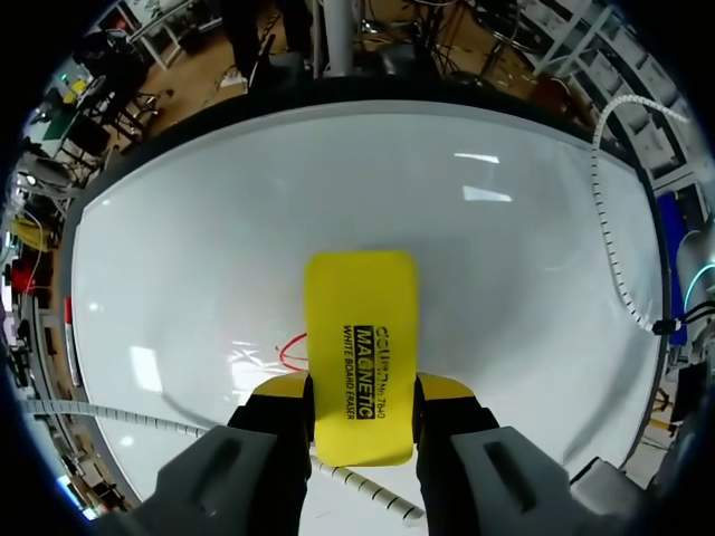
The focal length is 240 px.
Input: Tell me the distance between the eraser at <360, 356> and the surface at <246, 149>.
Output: 15.3 centimeters.
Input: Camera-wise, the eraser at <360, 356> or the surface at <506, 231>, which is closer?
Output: The eraser at <360, 356>.
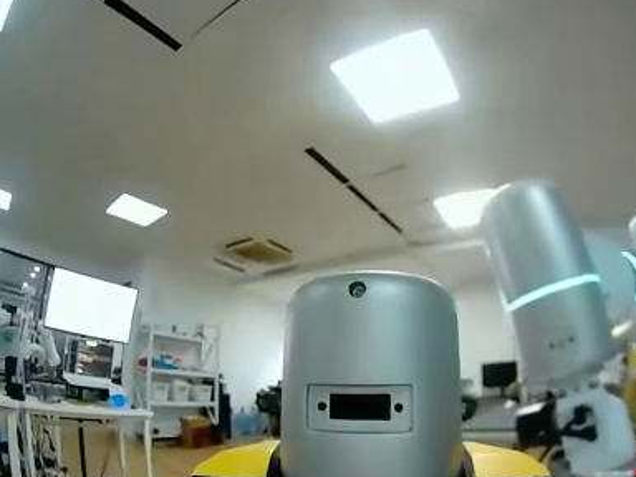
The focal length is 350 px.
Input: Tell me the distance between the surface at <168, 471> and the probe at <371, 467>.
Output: 350.5 centimeters.
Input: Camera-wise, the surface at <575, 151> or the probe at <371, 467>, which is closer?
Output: The probe at <371, 467>.
